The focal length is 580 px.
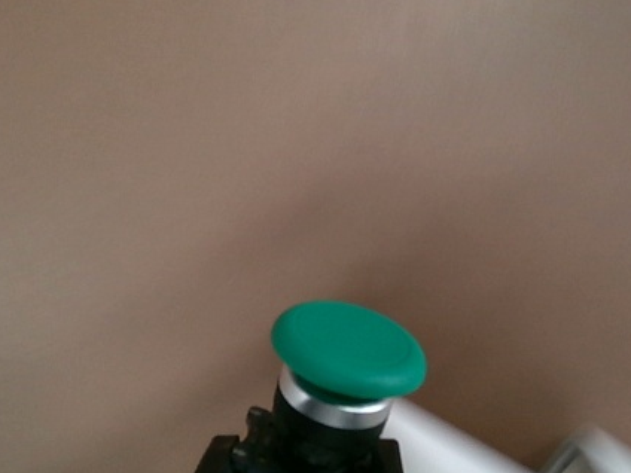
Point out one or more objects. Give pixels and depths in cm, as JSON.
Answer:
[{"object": "green cap", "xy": [347, 348], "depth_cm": 14.2}]

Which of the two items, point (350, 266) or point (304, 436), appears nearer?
point (304, 436)

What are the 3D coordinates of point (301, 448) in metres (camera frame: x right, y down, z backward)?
(-0.003, 0.053, -0.140)

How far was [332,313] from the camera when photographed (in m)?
0.16

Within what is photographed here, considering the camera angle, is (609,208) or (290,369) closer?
(290,369)

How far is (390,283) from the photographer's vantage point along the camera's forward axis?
1.119ft

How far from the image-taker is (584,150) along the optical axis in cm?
31.0

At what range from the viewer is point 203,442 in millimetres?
380

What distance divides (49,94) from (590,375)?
36.1 cm

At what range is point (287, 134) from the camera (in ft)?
1.09

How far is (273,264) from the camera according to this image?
1.144ft

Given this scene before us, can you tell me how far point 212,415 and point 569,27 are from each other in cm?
31.2

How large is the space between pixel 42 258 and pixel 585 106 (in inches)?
13.15

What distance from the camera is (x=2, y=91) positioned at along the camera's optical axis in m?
0.35

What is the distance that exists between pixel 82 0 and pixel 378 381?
298mm

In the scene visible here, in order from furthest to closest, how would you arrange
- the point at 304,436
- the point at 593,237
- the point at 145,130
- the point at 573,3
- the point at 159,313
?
the point at 159,313 > the point at 145,130 > the point at 593,237 > the point at 573,3 > the point at 304,436

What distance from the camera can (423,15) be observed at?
30.9 cm

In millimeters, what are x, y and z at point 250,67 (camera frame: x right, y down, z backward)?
(-36, -94, -328)
